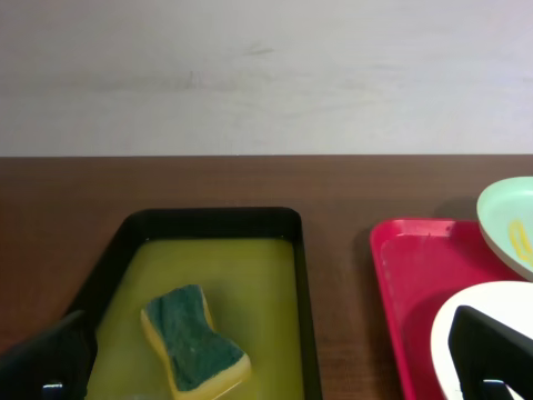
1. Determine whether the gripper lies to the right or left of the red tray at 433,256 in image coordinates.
left
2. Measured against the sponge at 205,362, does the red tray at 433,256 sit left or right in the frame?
right
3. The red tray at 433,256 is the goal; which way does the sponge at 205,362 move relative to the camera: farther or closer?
farther
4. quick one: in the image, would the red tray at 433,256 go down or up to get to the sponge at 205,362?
down
